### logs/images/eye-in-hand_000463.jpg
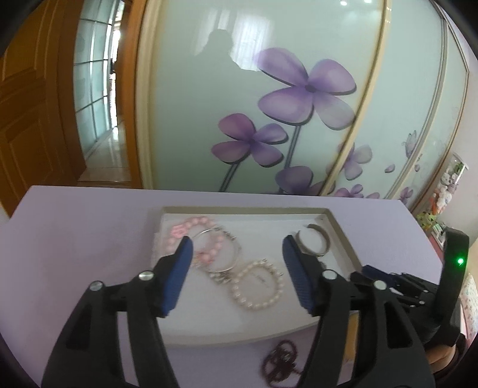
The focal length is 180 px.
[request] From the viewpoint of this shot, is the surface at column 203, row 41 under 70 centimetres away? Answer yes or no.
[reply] Yes.
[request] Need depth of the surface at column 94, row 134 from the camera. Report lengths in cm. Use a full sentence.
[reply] Along the camera's viewing axis, the surface at column 94, row 134 is 158.9 centimetres out.
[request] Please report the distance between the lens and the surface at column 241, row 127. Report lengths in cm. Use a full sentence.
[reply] From the lens, the surface at column 241, row 127 is about 60.1 centimetres away.
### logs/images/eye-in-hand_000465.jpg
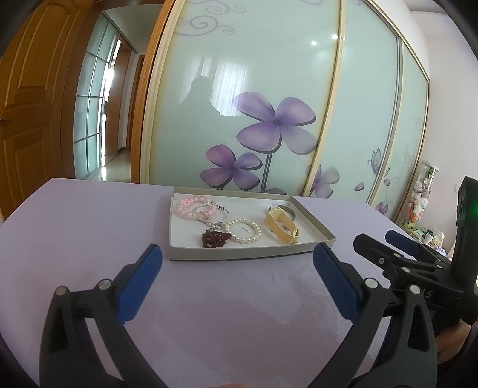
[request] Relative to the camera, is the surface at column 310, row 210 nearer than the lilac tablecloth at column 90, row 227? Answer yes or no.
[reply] No.
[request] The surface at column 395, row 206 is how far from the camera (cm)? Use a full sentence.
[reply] Measured from the camera, the surface at column 395, row 206 is 149.3 centimetres away.
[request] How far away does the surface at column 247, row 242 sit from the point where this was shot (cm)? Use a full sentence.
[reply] From where the picture was taken, the surface at column 247, row 242 is about 30.1 centimetres away.
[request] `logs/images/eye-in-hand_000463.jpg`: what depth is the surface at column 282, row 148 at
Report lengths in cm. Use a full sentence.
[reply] The estimated depth of the surface at column 282, row 148 from the camera is 68.3 centimetres.
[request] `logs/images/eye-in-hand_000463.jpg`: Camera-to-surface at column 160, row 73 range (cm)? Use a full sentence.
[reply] The depth of the surface at column 160, row 73 is 42.6 centimetres.
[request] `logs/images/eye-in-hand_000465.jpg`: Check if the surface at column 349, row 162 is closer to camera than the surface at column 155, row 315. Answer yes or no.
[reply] No.
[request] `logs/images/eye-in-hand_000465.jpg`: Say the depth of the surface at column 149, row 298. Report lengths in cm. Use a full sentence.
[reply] The photo places the surface at column 149, row 298 at a depth of 16.5 centimetres.
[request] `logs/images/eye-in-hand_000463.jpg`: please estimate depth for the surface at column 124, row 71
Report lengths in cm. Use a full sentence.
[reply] The surface at column 124, row 71 appears at a camera distance of 37.1 centimetres.
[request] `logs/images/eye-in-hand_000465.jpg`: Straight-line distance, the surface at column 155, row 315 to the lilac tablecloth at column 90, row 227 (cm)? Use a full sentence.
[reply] The estimated distance from the lilac tablecloth at column 90, row 227 to the surface at column 155, row 315 is 19.6 centimetres.
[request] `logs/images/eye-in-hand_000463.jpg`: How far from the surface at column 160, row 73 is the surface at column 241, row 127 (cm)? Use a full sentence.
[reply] Taking depth into account, the surface at column 241, row 127 and the surface at column 160, row 73 are 32.9 centimetres apart.
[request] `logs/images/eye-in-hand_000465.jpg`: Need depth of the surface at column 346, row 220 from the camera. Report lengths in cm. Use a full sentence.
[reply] From the look of it, the surface at column 346, row 220 is 47.4 centimetres from the camera.
